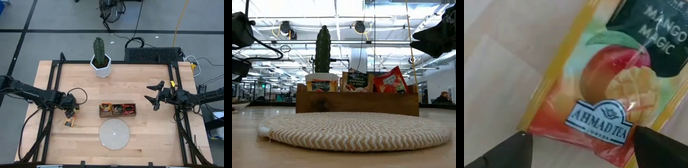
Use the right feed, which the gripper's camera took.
- the orange-yellow mango tea sachet @ (x=627, y=71) from gripper fingertips: 4.2 cm
